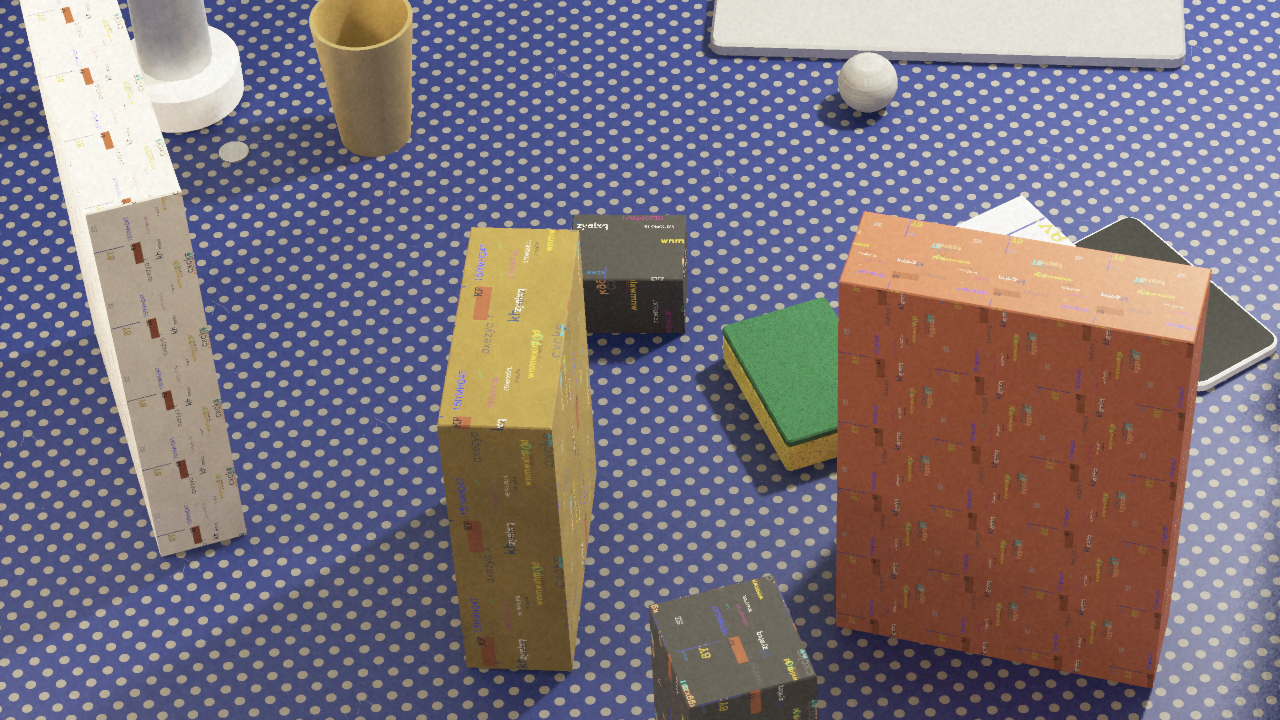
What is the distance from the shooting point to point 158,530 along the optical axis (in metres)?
1.919

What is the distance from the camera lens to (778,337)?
2008mm

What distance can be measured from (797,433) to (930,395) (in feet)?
0.797

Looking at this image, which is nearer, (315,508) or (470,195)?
(315,508)

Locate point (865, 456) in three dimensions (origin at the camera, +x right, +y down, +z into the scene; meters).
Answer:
(0.126, 0.054, 1.764)

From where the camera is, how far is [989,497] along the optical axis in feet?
5.771

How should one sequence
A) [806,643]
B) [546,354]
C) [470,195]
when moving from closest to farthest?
1. [546,354]
2. [806,643]
3. [470,195]

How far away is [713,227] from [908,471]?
1.328 feet

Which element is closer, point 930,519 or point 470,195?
point 930,519

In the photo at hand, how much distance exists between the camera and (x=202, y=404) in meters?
1.859

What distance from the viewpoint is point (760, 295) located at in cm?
207.7

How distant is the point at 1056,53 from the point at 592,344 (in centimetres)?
41.8

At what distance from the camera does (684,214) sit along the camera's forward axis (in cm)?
213.5

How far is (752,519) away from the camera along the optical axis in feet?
6.362

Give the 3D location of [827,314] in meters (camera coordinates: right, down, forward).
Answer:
(0.120, -0.029, 2.021)

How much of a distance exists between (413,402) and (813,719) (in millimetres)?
488

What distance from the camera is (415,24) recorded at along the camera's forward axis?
2288 millimetres
